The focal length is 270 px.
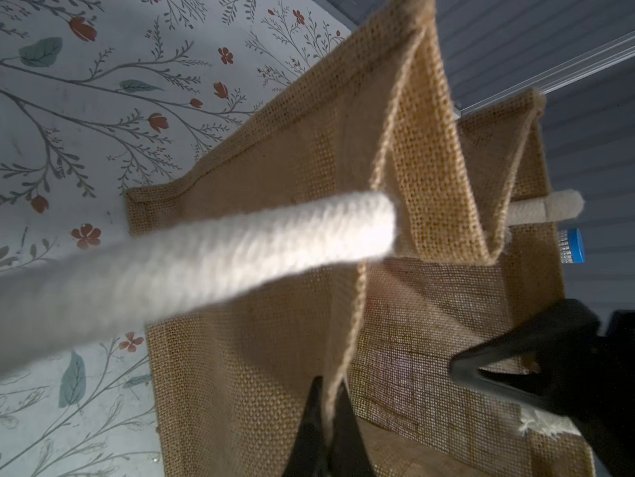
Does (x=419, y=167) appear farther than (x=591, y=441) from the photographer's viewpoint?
No

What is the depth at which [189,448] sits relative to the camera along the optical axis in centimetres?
20.1

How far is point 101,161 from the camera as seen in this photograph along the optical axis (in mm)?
210

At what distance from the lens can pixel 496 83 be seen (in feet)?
2.154

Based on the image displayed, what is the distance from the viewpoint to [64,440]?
18.1 centimetres

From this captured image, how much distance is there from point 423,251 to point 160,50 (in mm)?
292

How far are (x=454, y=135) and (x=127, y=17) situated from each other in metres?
0.299

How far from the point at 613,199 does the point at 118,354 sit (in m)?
0.901

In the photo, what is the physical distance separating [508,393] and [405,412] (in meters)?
0.099

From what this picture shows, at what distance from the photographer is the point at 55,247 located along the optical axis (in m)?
0.189

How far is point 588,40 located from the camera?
535mm

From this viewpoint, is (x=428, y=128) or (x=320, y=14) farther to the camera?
(x=320, y=14)

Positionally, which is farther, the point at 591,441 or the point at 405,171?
the point at 591,441

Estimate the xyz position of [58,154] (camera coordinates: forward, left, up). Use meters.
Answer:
(0.195, 0.185, 0.057)

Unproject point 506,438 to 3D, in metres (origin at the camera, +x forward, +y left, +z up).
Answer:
(0.176, -0.128, -0.126)

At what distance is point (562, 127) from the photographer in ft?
2.000

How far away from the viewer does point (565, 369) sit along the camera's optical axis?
0.136 m
